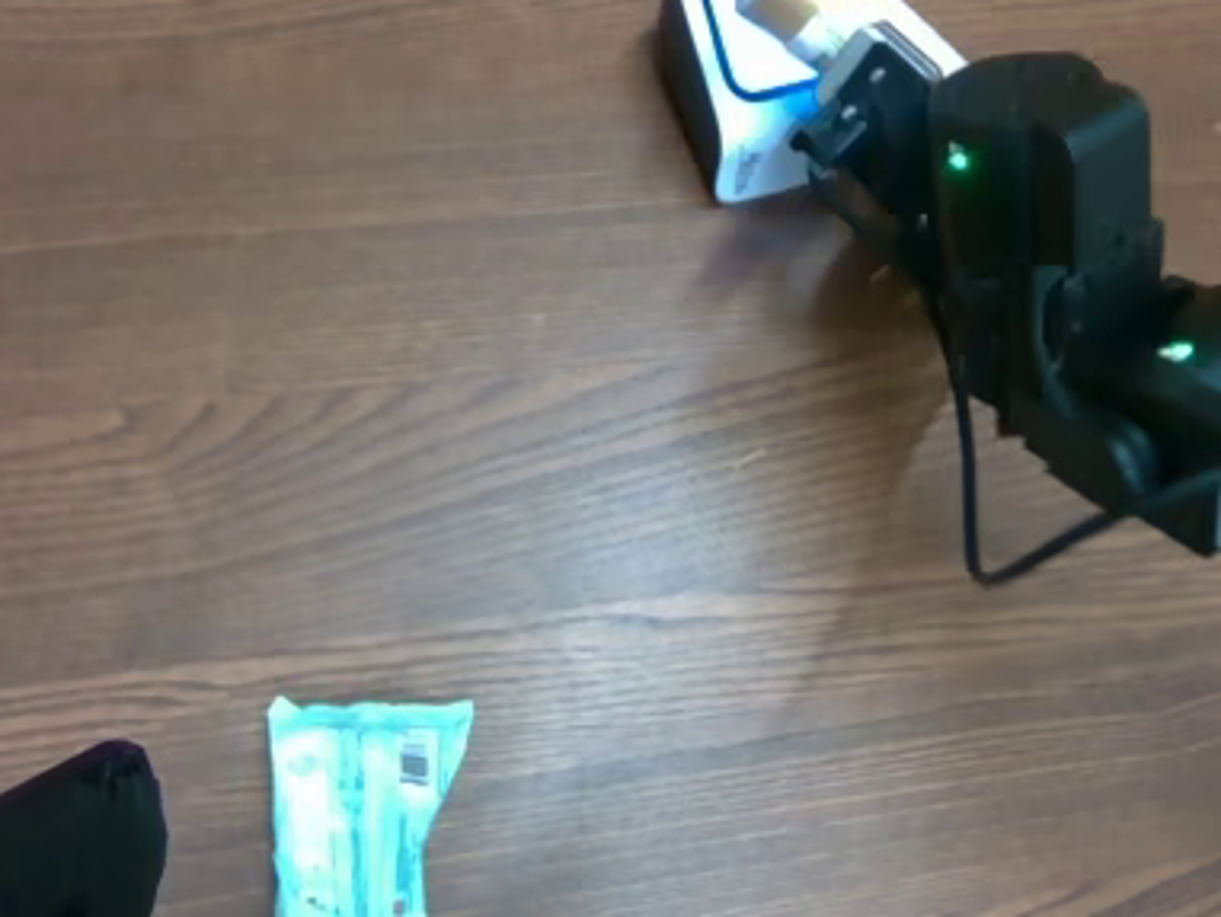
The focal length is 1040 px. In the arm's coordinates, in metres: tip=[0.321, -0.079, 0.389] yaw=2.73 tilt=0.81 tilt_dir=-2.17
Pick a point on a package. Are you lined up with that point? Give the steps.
Package: at (369, 755)
Going straight down, the gripper lands at: (508, 794)
Error right in the image: about -0.060 m
Error up in the image: about 0.015 m
Image right, in the arm's axes = (cos(yaw), sin(yaw)) = (cos(2.73), sin(2.73)) = (-0.916, 0.400)
Image up, in the arm's axes = (-sin(yaw), cos(yaw)) = (-0.400, -0.916)
Move = error right * image right + error up * image up = -0.060 * (-0.916, 0.400) + 0.015 * (-0.400, -0.916) = (0.049, -0.038) m
Goal = tip + move = (0.321, -0.079) + (0.049, -0.038) = (0.370, -0.117) m
Length of the move = sqrt(0.049^2 + (-0.038)^2) = 0.062 m
Lined up (within 0.02 m)? 0.062 >= 0.02, so no
